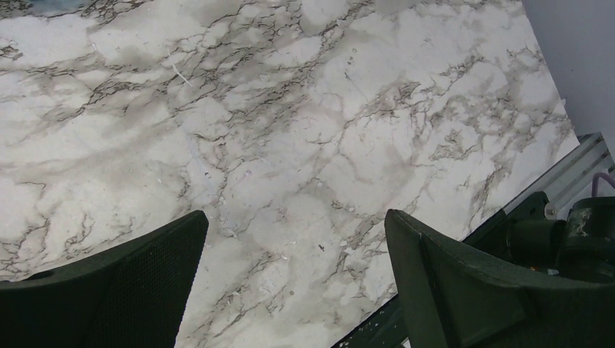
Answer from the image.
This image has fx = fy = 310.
Prompt: What's the distance to the surface at column 98, row 289 from the camera position in cm?
Response: It's roughly 7.1 cm from the lens.

Prompt: Let me know how far beyond the surface at column 53, row 27 the surface at column 562, row 183 sits along the viewing direction. Use cm.
Response: Depth difference is 25.6 cm.

Prompt: The surface at column 101, row 176 — depth in cm?
Response: Its depth is about 25.3 cm.

Prompt: What's the distance to the surface at column 547, row 199 from the camera position in cm?
Response: About 47.6 cm.

Prompt: Along the viewing direction, how far away is the surface at column 273, row 48 in cm?
Response: Roughly 33.0 cm.

Prompt: What is the distance between the camera and the surface at column 136, row 140 in cm?
Response: Roughly 26.7 cm from the viewpoint.

